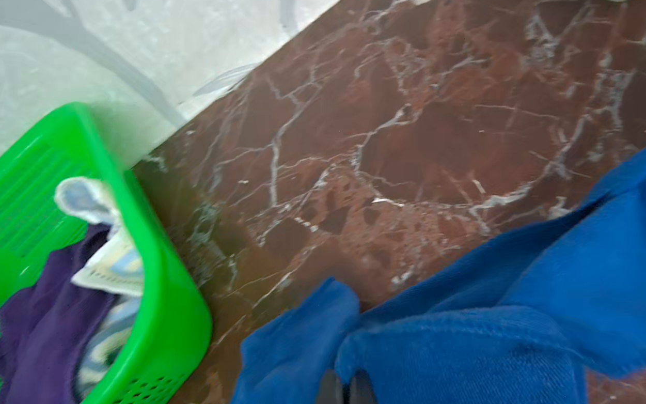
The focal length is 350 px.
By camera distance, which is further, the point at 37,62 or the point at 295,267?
the point at 37,62

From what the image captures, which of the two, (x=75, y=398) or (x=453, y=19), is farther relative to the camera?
(x=453, y=19)

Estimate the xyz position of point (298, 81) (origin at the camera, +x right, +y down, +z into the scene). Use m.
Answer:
(-0.028, -0.135, 0.419)

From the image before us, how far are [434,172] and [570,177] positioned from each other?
0.096 metres

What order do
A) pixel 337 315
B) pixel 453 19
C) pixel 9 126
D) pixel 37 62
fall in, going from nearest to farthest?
pixel 337 315 → pixel 453 19 → pixel 37 62 → pixel 9 126

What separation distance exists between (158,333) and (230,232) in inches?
5.02

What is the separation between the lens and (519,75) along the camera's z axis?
0.936ft

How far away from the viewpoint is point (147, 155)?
496mm

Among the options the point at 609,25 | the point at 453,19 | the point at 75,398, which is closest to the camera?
the point at 75,398

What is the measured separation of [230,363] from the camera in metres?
0.293

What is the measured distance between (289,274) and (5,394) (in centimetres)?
25.3

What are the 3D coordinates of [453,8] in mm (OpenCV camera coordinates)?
(140, -193, 356)

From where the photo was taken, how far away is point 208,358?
0.305 metres

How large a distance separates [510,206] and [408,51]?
0.196 m

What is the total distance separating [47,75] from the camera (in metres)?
0.430

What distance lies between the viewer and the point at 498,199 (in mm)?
249

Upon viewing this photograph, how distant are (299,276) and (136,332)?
12.3cm

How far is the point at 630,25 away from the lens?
25.9 cm

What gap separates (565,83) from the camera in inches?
10.36

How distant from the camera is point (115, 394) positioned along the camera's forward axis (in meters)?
0.212

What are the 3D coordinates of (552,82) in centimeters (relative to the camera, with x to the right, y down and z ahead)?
(18.8, -9.1, 26.8)

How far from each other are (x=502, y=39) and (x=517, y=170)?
137mm

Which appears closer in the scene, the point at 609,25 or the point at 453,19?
the point at 609,25
